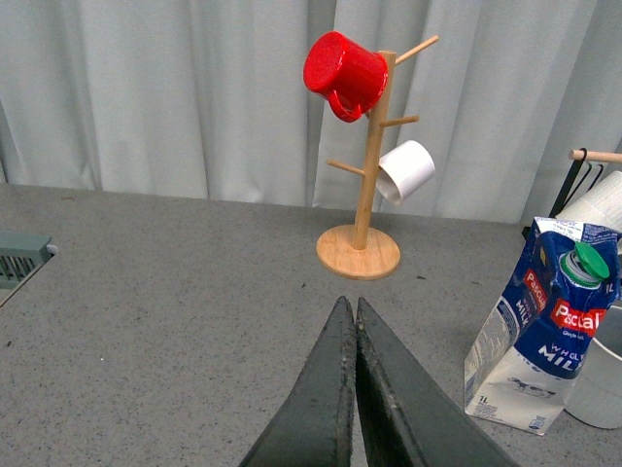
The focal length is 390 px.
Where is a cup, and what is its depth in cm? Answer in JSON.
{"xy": [406, 167], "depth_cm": 52.0}
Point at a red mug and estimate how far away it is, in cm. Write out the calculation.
Location: (346, 73)
Opposite edges: (315, 43), (377, 102)
Span in the image = sqrt((377 - 315)^2 + (102 - 43)^2) = 86 px
Physical span ≈ 9.4 cm
Distance = focal length * physical span / span in the image = 390 * 9.4 / 86 = 42.6 cm
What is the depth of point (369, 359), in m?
0.079
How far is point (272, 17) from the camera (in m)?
0.559
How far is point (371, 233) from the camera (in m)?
0.640
